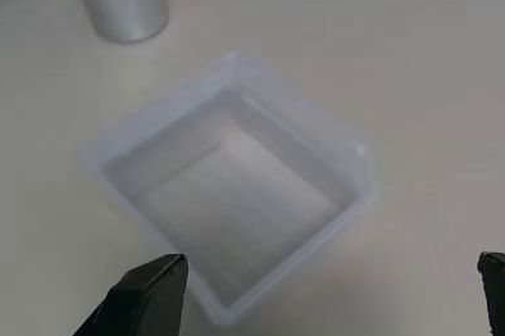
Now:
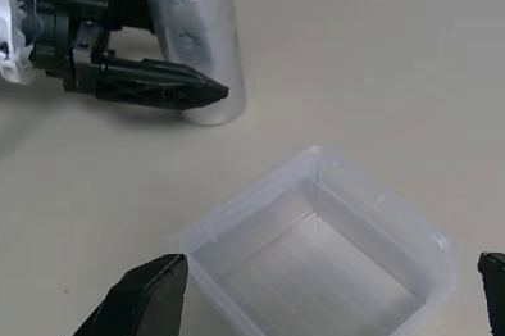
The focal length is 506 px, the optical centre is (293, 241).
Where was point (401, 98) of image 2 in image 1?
[333, 8]
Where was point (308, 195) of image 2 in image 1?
[229, 108]
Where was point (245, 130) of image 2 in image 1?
[167, 45]
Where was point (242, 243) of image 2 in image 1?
[159, 158]
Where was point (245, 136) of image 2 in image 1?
[166, 51]
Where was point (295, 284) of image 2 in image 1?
[212, 197]
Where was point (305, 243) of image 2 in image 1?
[225, 156]
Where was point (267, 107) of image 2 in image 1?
[191, 21]
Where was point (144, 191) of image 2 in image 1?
[57, 110]
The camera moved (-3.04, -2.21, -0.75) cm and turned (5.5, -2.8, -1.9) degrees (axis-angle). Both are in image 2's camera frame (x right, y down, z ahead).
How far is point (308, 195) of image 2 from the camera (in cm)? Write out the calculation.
In image 1: (229, 108)
Lens distortion: small
Without the rotation = (229, 108) rotated by (-5.5, 2.8, 1.9) degrees = (259, 158)
Disparity in x = 259 - 308 = -49 px
Pixels from centre = 259 - 293 = -34 px
Depth = (focal length * move right - pixels from centre * move ahead) / disparity = (506 * (-3.04) - (-34) * (-0.75)) / (-49) = (-1538.24 - 25.5) / (-49) = -1563.74 / (-49) = 31.9 cm
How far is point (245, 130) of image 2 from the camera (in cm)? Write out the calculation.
In image 1: (167, 45)
Lens distortion: small
Without the rotation = (167, 45) rotated by (-5.5, 2.8, 1.9) degrees = (202, 97)
Disparity in x = 202 - 245 = -43 px
Pixels from centre = 202 - 293 = -91 px
Depth = (focal length * move right - pixels from centre * move ahead) / disparity = (506 * (-3.04) - (-91) * (-0.75)) / (-43) = (-1538.24 - 68.25) / (-43) = -1606.49 / (-43) = 37.4 cm
